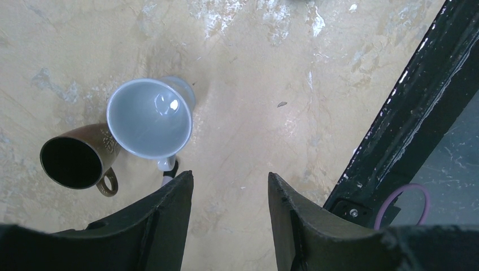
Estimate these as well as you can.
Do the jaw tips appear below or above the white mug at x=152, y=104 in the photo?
Below
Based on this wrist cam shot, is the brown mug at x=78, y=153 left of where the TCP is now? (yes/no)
Yes
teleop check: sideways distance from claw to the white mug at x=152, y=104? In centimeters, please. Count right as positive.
-10.8
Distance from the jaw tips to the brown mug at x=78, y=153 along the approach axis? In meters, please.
0.113
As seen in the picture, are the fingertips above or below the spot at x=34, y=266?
Above
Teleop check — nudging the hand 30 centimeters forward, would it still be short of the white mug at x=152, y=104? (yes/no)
No
